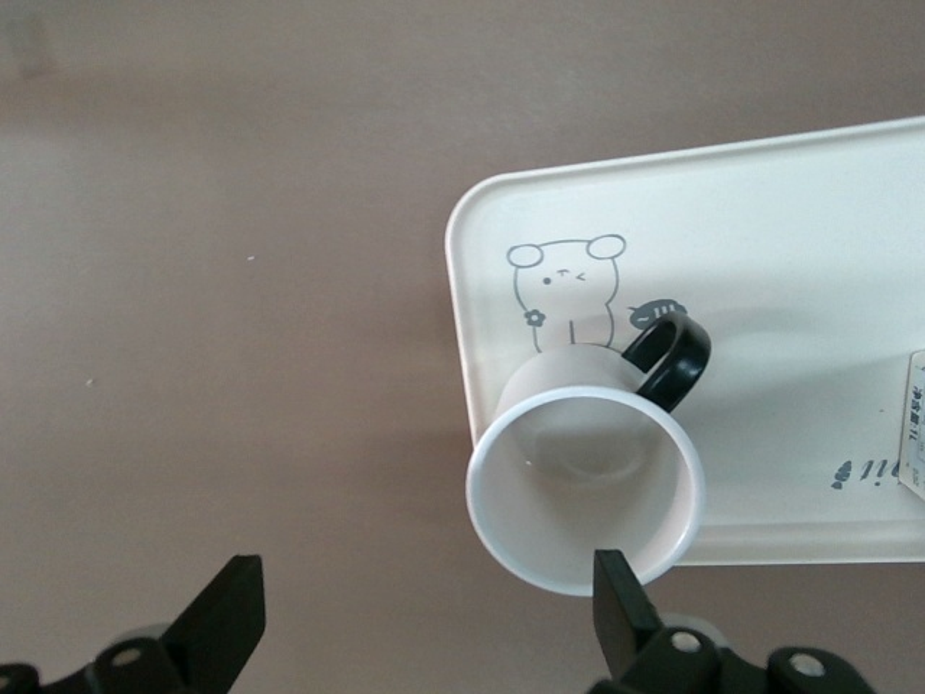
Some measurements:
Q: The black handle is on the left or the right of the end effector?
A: right
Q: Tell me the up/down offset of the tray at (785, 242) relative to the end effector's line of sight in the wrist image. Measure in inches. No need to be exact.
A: up: 4 inches
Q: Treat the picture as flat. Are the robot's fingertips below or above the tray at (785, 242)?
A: below
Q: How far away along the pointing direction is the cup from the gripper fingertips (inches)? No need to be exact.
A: ~6 inches
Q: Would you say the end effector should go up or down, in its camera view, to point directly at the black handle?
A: up
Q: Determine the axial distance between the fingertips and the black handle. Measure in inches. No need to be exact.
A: ~3 inches
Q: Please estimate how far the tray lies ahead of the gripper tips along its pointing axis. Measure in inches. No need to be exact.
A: ~4 inches
